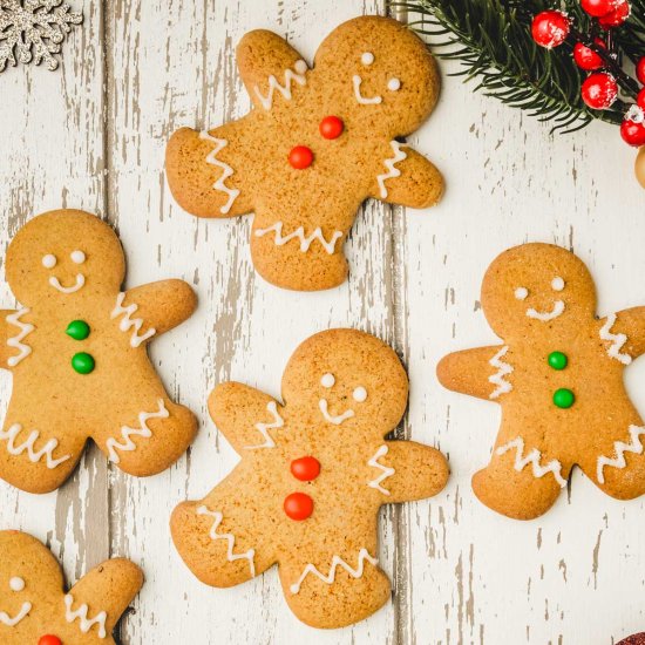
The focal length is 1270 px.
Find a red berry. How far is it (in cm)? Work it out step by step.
Position in the image: (599, 90)
Opposite edges: (591, 108), (606, 74)
Span in pixels = √((606 − 591)² + (108 − 74)²) = 37 px
Actual span ≈ 1.1 cm
Depth = focal length × actual span ÷ span in pixels = 1270 × 1.1 ÷ 37 = 37.8 cm
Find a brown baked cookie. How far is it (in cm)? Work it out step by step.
Position in the image: (312, 480)
Opposite edges: (244, 581), (371, 337)
Span in pixels = √((371 − 244)² + (581 − 337)²) = 275 px
Actual span ≈ 9.5 cm
Depth = focal length × actual span ÷ span in pixels = 1270 × 9.5 ÷ 275 = 43.9 cm
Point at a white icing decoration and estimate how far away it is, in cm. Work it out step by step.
Position in the image: (333, 569)
Opposite edges: (291, 585), (375, 558)
Span in pixels = √((375 − 291)² + (585 − 558)²) = 88 px
Actual span ≈ 3.0 cm
Depth = focal length × actual span ÷ span in pixels = 1270 × 3.0 ÷ 88 = 43.3 cm
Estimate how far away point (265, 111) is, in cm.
44.7
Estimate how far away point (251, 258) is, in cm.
45.2
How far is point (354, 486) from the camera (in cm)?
43.9
